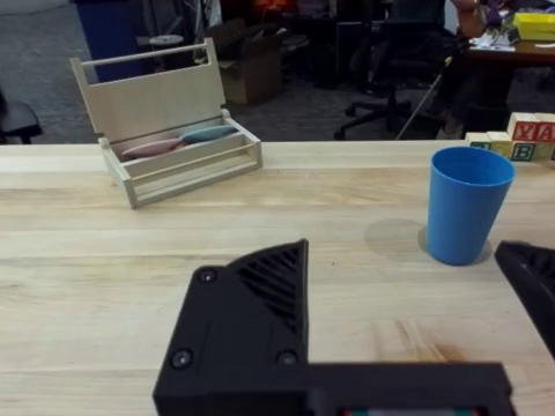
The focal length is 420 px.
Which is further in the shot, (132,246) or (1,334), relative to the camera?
(132,246)

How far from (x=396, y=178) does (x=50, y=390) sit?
454mm

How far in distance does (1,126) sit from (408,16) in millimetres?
1898

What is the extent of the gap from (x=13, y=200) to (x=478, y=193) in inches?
23.57

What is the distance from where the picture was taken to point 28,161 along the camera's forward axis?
28.35 inches

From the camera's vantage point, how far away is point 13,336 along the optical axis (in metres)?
0.408

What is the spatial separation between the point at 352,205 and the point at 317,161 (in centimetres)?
13.6

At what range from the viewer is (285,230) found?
49.8cm

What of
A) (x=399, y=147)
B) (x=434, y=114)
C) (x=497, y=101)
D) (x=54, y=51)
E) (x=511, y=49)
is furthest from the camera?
(x=54, y=51)

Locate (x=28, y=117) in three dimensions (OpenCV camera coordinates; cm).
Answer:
(-78.0, -28.5, 139.6)

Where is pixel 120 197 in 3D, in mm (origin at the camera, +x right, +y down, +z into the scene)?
(-215, -15, 602)

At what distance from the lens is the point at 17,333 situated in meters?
0.411

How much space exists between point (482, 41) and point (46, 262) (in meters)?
1.536

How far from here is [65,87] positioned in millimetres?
3320

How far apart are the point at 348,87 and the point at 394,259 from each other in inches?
114.94

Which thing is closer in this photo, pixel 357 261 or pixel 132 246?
pixel 357 261

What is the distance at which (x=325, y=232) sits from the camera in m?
0.483

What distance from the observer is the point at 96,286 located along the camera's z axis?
45.2 cm

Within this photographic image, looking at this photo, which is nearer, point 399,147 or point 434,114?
point 399,147

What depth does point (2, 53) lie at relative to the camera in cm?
409.8

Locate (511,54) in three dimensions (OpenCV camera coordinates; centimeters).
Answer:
(78.7, -51.5, 136.2)

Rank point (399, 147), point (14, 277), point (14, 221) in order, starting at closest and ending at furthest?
point (14, 277) → point (14, 221) → point (399, 147)

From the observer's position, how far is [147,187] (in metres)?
0.586
